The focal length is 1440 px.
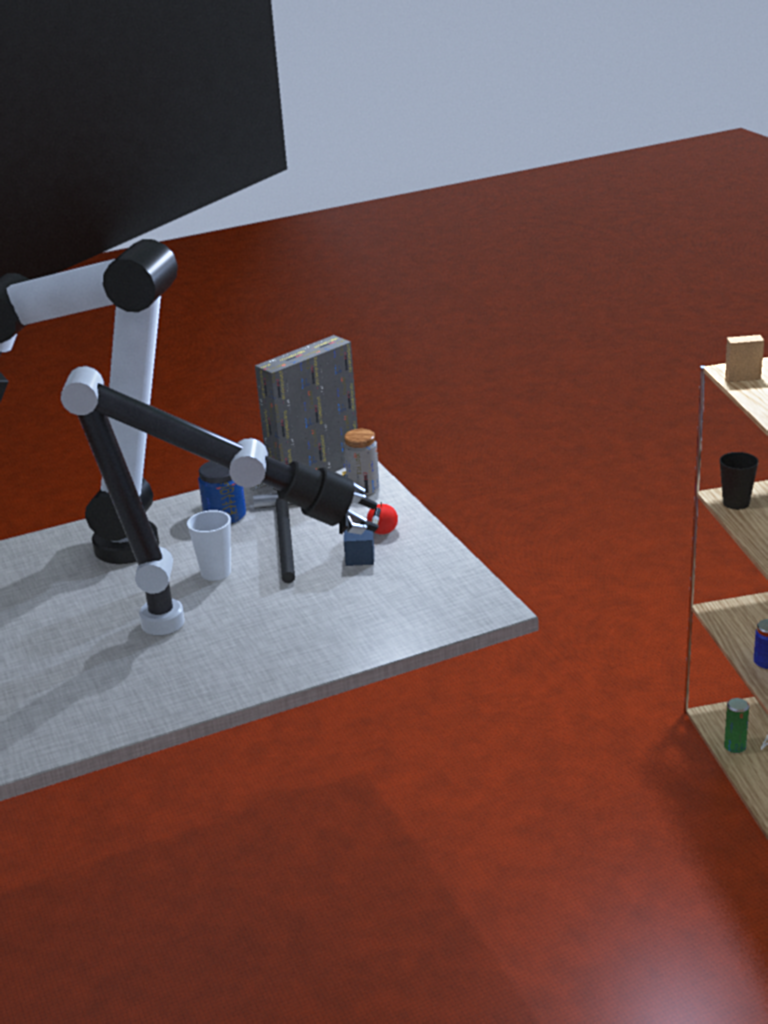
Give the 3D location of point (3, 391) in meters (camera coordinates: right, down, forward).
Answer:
(-0.701, -0.222, 2.651)

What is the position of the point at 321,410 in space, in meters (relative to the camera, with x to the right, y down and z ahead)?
(-0.125, -0.204, 2.890)

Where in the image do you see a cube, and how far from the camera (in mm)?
(359, 548), 2629 mm

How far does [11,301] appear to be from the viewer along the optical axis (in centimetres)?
254.1

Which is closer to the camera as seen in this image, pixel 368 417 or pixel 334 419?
pixel 334 419

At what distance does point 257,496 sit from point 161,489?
7.000 ft

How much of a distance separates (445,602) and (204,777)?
4.227ft

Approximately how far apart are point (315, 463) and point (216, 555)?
0.407m

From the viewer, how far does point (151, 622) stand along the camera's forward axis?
2.469 m

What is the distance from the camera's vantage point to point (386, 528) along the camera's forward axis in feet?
8.898

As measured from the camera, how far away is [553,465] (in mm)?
4894

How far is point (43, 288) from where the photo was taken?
2509 millimetres

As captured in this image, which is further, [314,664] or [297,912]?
[297,912]

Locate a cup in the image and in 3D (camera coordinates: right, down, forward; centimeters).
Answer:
(212,543), at (-30.8, 5.7, 258.3)

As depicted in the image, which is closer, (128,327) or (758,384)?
(128,327)

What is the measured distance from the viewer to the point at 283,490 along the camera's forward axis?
233.4cm

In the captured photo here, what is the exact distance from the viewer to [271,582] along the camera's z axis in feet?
8.575

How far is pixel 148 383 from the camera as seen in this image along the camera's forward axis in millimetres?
2551

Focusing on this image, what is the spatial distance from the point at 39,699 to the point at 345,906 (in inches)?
43.18
